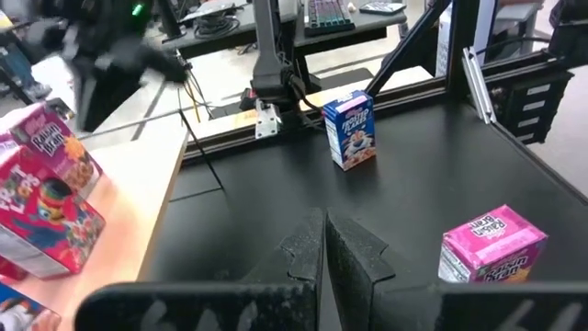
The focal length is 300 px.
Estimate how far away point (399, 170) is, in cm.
51.1
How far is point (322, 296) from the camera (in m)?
0.380
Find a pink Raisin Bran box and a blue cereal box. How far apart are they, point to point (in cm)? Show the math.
Pink Raisin Bran box: pixel (491, 247), depth: about 25.1 cm
Blue cereal box: pixel (350, 124), depth: about 49.0 cm
Difference in the image plane: about 15.9 cm
Depth difference = 49.0 - 25.1 = 23.9 cm
Distance = sqrt(difference in the image plane^2 + depth difference^2) = sqrt(15.9^2 + 23.9^2) = 28.7 cm
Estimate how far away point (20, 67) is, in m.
3.276
